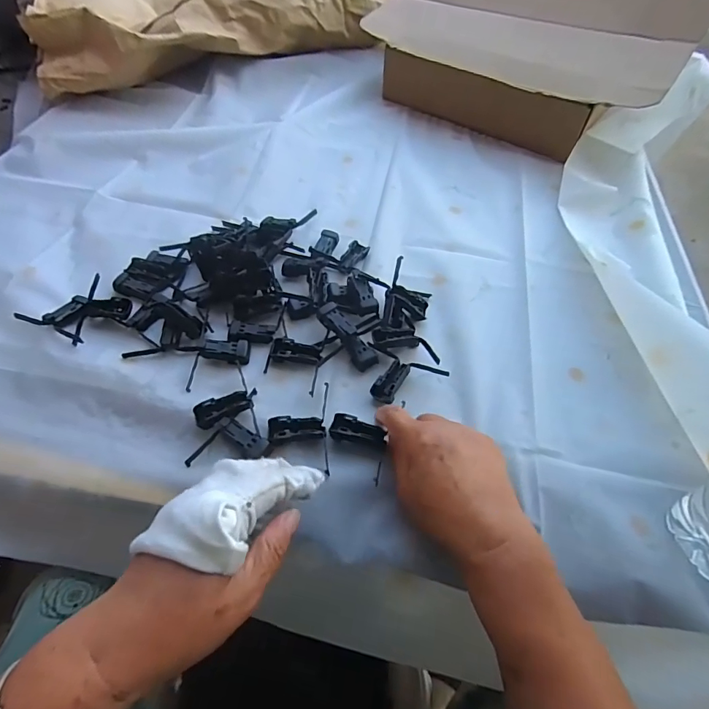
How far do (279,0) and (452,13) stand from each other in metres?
0.286

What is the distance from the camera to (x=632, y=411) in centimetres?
40.0

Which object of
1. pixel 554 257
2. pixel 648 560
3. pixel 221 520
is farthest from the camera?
pixel 554 257

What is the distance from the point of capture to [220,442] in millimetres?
378

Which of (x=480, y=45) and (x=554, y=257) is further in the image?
(x=480, y=45)

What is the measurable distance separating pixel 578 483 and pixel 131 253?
0.498m

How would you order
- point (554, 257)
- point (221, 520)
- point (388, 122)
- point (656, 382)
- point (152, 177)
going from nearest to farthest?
point (221, 520) < point (656, 382) < point (554, 257) < point (152, 177) < point (388, 122)

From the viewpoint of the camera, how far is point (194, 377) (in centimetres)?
40.9

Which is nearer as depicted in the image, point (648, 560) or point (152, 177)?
point (648, 560)

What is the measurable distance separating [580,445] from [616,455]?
3.0cm

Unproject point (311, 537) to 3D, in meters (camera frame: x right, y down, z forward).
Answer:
(-0.032, 0.135, 0.334)

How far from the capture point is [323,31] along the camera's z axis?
74.4 centimetres

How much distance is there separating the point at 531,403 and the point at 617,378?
0.095 metres

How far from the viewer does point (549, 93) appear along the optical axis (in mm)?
580

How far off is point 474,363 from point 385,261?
0.159 metres

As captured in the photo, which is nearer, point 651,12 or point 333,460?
point 333,460

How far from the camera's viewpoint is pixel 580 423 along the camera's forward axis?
0.389 m

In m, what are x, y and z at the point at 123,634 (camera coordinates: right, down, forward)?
(-0.112, 0.136, 0.219)

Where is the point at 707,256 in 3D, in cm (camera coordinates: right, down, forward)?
(103.8, -28.9, 130.9)

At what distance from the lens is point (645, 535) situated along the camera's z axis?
1.103ft

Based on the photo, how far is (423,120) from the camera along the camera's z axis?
0.689 m

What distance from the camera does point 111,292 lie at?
467 mm

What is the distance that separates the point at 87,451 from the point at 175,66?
26.74 inches
